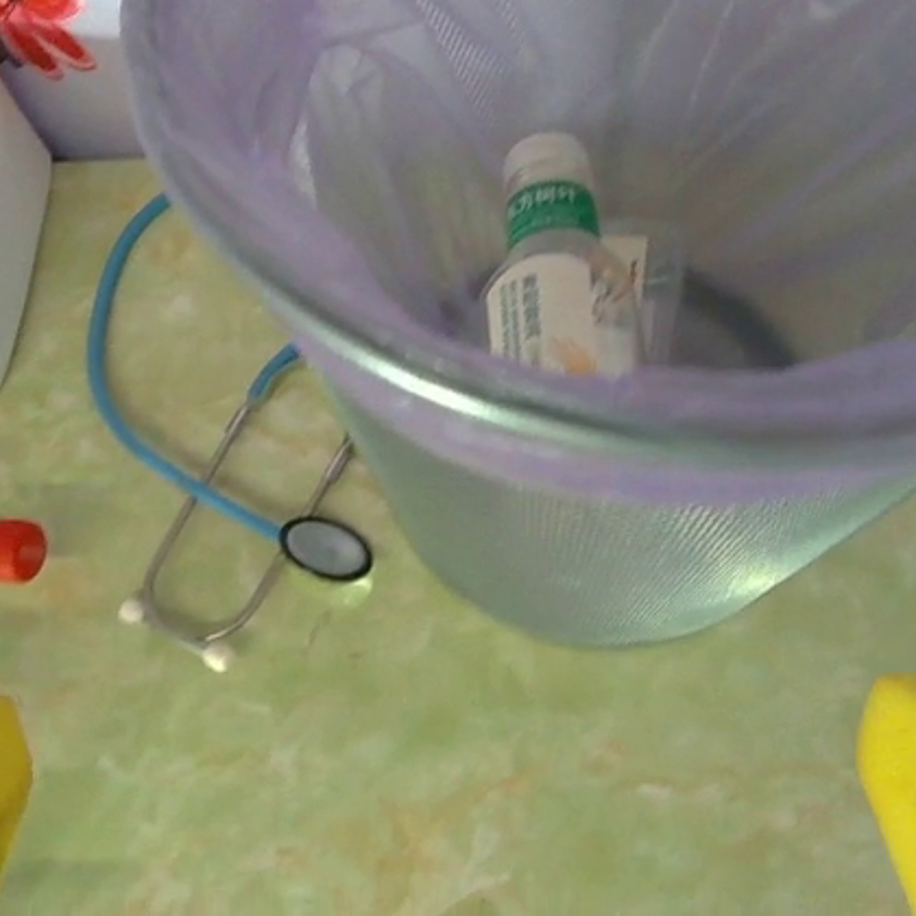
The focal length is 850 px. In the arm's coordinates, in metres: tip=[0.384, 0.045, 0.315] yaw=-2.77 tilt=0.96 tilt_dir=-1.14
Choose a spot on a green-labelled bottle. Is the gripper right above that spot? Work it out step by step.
Green-labelled bottle: pixel (552, 260)
Spot straight below the gripper: (509, 844)
Error right in the picture ~ 0.033 m
Error up in the picture ~ 0.202 m
Picture right, in the arm's axes = (cos(yaw), sin(yaw)) = (cos(-2.77), sin(-2.77)) = (-0.932, -0.363)
Picture up, in the arm's axes = (-sin(yaw), cos(yaw)) = (0.363, -0.932)
Move = error right * picture right + error up * picture up = 0.033 * (-0.932, -0.363) + 0.202 * (0.363, -0.932) = (0.043, -0.200) m
Target = tip + move = (0.384, 0.045) + (0.043, -0.200) = (0.427, -0.155) m
Distance to move = sqrt(0.043**2 + (-0.200)**2) = 0.205 m
Lined up (within 0.02 m)? 0.205 >= 0.02, so no
